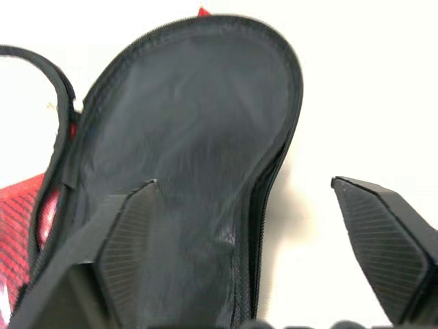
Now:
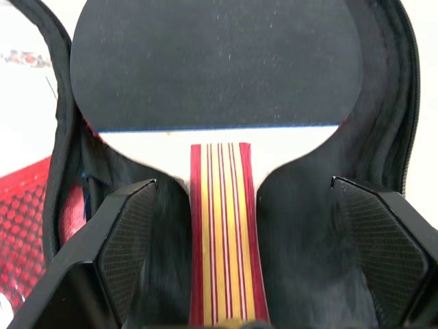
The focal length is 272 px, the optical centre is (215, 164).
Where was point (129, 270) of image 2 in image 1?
on the gripper
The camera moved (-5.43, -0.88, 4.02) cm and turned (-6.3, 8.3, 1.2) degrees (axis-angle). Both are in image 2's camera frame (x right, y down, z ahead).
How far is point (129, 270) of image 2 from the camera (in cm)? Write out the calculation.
In image 1: it moves with the camera, so can't triangulate
Depth ≈ 7.5 cm
